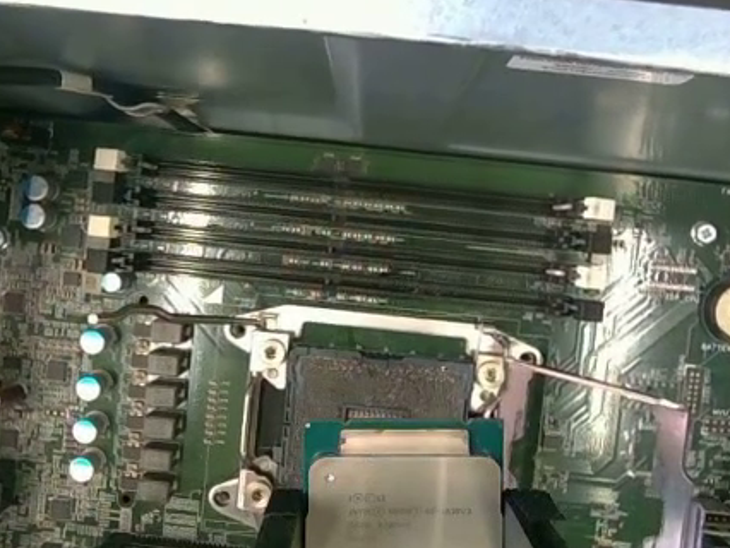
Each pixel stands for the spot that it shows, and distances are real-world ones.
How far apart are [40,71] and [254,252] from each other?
8.3 cm

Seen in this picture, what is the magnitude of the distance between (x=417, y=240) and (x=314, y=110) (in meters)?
0.061

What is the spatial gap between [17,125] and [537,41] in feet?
0.659

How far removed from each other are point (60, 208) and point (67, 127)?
2.7cm

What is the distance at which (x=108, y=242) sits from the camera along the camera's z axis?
0.691 feet

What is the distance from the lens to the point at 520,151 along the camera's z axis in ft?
0.693

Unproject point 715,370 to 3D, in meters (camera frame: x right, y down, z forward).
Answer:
(0.115, 0.032, 0.222)

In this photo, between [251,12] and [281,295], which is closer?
[251,12]

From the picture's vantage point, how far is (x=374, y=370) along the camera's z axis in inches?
8.65

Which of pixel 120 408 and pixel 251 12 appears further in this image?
pixel 120 408

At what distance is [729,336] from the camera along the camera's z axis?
0.216 meters

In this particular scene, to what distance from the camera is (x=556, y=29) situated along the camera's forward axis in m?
0.070

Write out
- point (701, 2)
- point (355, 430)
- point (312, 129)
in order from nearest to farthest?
point (701, 2)
point (355, 430)
point (312, 129)

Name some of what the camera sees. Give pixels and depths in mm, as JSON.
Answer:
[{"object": "open black socket", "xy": [360, 387], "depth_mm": 220}, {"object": "cpu", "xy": [403, 535], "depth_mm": 152}]

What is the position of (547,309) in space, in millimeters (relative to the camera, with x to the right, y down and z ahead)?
(59, 11, 219)

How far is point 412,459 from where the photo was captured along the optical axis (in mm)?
155

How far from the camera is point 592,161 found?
0.691 feet

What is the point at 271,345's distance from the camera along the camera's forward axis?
21.6 centimetres
